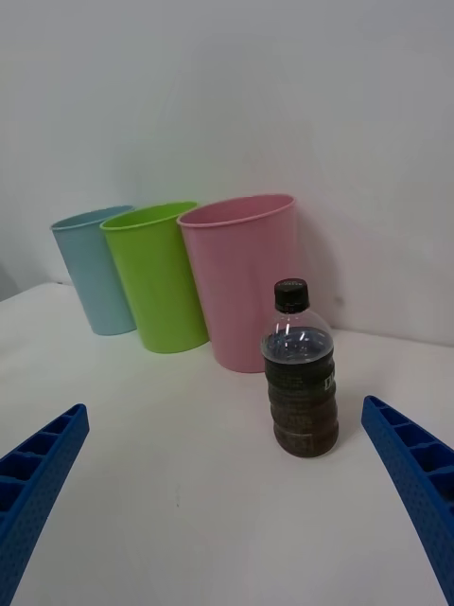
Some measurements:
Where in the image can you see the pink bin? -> 244,280
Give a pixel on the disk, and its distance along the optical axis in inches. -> This photo doesn't show any disk.
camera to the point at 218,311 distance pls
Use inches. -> roughly 20.0 inches
